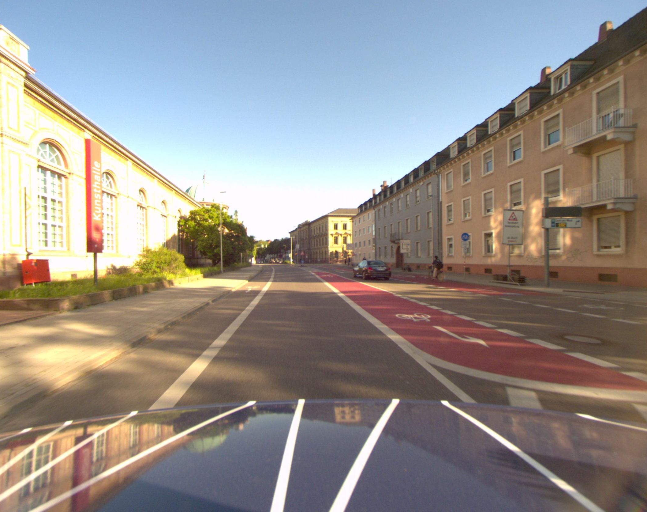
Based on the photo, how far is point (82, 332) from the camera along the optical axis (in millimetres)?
5813

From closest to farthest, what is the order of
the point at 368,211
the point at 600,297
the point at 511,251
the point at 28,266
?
the point at 28,266 → the point at 600,297 → the point at 511,251 → the point at 368,211

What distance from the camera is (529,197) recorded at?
2060 centimetres

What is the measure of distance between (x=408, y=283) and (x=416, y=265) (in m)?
20.6

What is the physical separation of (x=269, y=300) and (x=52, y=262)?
12.0 m

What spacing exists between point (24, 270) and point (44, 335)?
7769mm

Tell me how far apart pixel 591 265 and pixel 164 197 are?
34.1 m

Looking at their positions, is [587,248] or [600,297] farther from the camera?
[587,248]

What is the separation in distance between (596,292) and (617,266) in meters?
3.43

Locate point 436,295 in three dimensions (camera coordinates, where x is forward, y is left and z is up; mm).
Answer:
(11946, -4614, -1660)

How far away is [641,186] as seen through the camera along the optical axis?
14558mm

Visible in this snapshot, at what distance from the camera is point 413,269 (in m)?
36.7

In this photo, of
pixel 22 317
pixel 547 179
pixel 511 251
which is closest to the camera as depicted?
pixel 22 317

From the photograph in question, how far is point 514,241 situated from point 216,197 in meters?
69.9

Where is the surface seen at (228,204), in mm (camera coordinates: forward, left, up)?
(75347, 26687, 14045)

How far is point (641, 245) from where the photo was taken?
14.5m

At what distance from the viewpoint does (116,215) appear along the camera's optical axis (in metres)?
19.5

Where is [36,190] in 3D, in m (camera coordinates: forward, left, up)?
(12.42, 13.92, 3.18)

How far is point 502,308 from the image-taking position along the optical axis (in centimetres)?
916

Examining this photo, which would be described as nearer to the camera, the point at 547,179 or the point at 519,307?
the point at 519,307

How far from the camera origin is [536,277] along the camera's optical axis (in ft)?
65.7

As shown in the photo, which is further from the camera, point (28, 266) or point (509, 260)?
point (509, 260)

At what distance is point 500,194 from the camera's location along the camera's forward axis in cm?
2339
